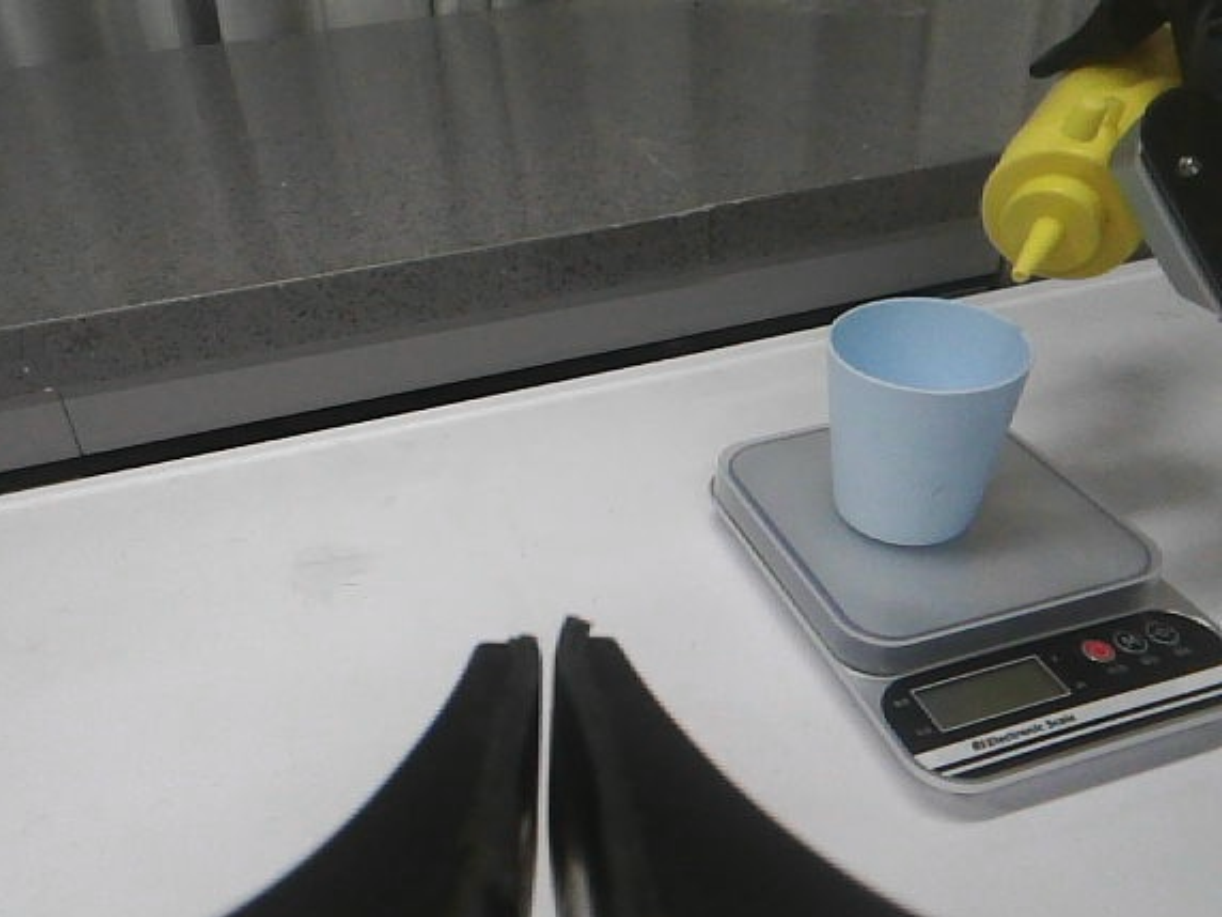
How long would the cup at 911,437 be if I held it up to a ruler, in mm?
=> approximately 100 mm
